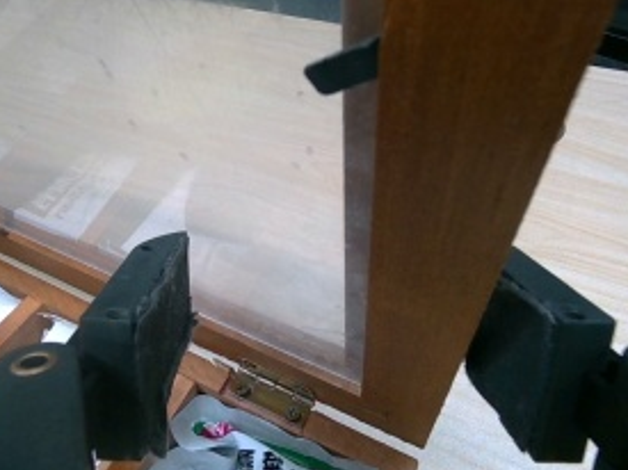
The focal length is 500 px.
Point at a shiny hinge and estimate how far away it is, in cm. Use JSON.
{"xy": [288, 400], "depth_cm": 13.5}
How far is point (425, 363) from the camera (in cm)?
8.3
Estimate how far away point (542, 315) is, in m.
0.071
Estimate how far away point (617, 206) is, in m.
0.246
